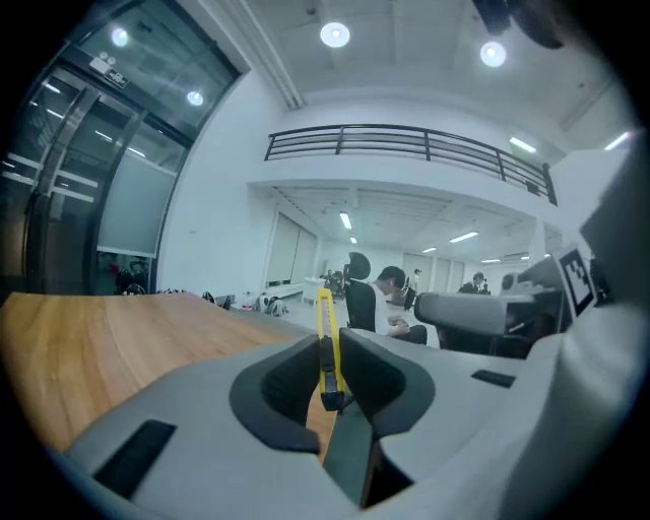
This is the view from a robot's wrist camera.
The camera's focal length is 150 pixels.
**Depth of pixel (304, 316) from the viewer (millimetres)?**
3551 millimetres.

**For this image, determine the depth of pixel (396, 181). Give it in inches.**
73.7 inches.

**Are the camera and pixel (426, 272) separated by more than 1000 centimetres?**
No.

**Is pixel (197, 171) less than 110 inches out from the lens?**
Yes.

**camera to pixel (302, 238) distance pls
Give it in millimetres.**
5343 millimetres.

